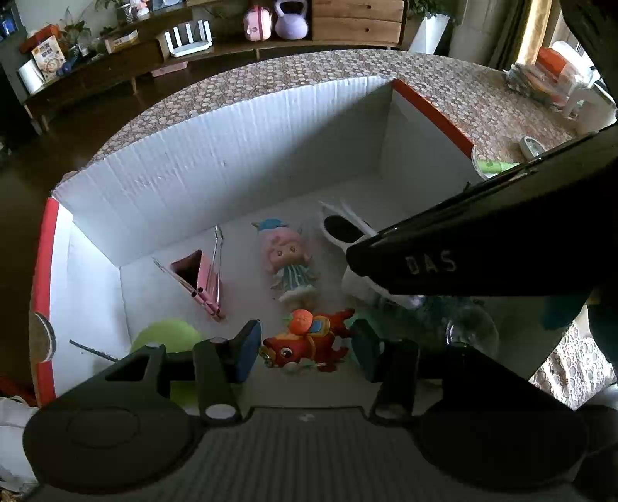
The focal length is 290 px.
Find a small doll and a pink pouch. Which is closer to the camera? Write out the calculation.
Small doll: pixel (286, 258), depth ≈ 20.4 cm
Pink pouch: pixel (258, 23), depth ≈ 113.2 cm
Comparison: 20.4 < 113.2
Answer: small doll
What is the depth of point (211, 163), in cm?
19.6
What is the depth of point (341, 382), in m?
0.184
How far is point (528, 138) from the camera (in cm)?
31.1
